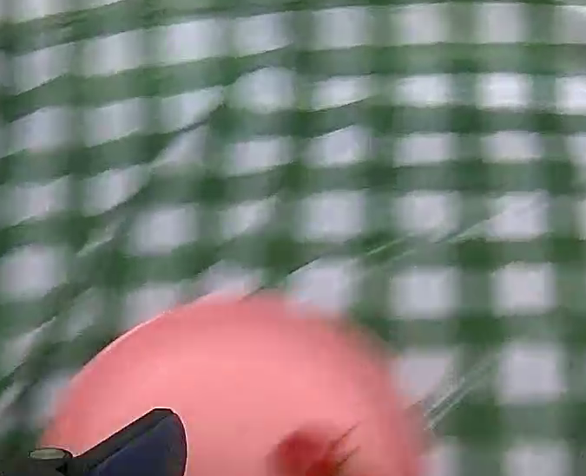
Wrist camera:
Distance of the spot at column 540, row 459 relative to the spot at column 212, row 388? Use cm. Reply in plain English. Around 18.1 centimetres, point to point.
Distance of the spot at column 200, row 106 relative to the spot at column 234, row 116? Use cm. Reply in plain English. Around 3.0 centimetres, point to point.
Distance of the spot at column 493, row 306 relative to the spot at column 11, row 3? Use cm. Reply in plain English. Around 42.7 centimetres, point to point.
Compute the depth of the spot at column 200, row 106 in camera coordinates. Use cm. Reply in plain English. 47.8 centimetres, roughly.
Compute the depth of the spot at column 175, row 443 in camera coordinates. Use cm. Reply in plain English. It's about 13.5 centimetres away.
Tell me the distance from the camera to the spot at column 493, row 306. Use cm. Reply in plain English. Close to 36.6 centimetres.
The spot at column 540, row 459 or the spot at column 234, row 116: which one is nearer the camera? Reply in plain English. The closer one is the spot at column 540, row 459.
